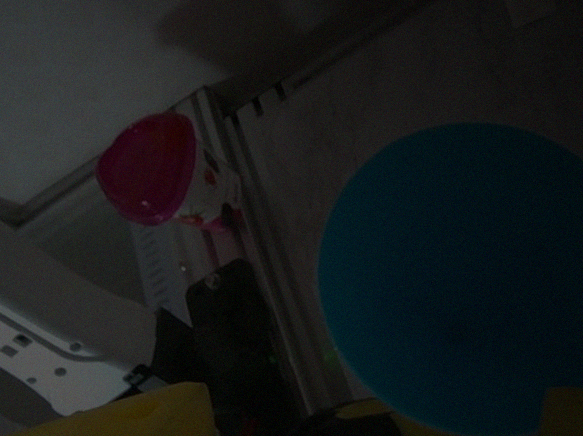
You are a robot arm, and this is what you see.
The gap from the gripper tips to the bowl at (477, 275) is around 61 millimeters.
